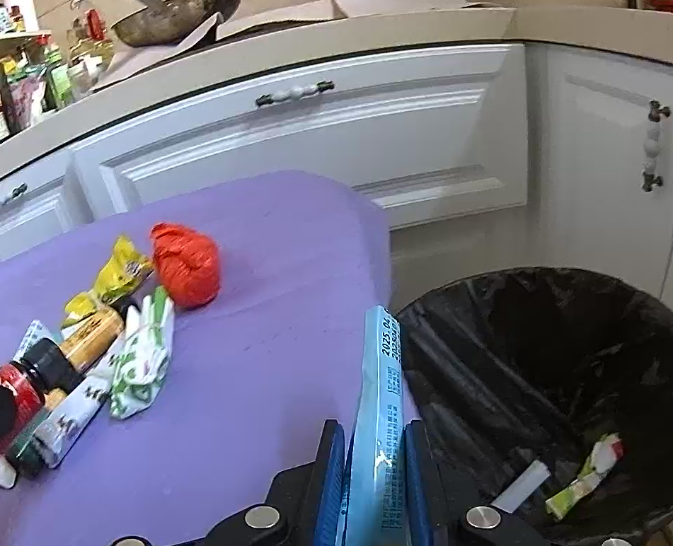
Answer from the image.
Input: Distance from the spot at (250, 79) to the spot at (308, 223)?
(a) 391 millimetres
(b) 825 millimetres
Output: (a) 391 millimetres
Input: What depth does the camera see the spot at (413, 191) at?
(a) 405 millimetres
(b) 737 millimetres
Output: (b) 737 millimetres
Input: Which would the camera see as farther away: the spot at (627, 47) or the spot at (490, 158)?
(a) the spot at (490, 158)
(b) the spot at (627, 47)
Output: (a) the spot at (490, 158)
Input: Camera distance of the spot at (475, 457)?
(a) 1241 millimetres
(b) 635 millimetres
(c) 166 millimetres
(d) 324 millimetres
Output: (d) 324 millimetres
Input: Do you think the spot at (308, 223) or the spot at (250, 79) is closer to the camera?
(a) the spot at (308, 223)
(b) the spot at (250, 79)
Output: (a) the spot at (308, 223)
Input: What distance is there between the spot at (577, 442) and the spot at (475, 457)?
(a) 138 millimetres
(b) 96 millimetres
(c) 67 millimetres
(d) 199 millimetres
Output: (b) 96 millimetres
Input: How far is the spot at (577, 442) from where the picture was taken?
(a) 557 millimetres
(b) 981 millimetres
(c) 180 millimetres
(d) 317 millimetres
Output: (d) 317 millimetres
